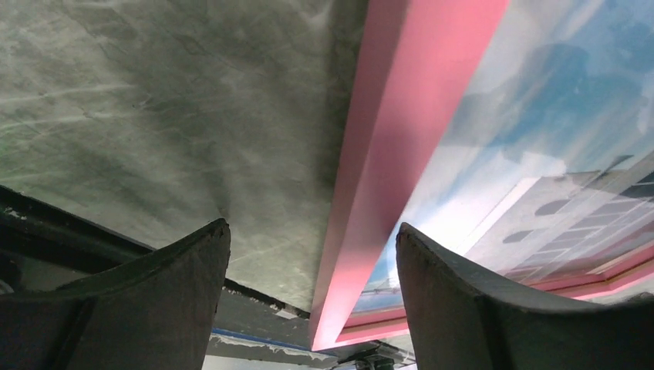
1. How far away does the spot at pixel (102, 46) sit from the point where this was shot in metres? Digits only.
0.080
2. Depth to the spot at pixel (466, 123), please. Measure in metres. Digits only.
0.120
3. What's the range from the camera to the spot at pixel (51, 267) in metres? Digits only.
0.141
4. Identify whichever of the spot at pixel (385, 313) and the spot at pixel (521, 146) lies farther from the camera.
spot at pixel (385, 313)
5. What distance separates the spot at pixel (304, 102) from the camera in metres? Digits only.
0.105
6. Give me the depth of the spot at pixel (187, 148). Measure in metres. Digits only.
0.112
